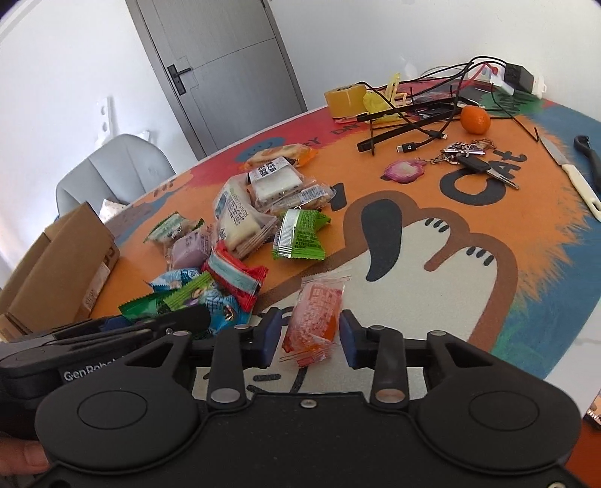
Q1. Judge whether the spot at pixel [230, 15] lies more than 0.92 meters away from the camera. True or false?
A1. True.

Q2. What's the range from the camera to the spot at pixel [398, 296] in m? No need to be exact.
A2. Roughly 0.17 meters.

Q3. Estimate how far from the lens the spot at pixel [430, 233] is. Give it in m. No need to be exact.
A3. Roughly 0.20 meters.

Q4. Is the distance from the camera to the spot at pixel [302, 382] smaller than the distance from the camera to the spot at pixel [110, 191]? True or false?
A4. True.

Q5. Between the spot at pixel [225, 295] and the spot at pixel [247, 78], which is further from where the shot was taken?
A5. The spot at pixel [247, 78].

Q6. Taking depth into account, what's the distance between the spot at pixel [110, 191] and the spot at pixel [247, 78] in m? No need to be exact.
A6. Roughly 1.29 meters.

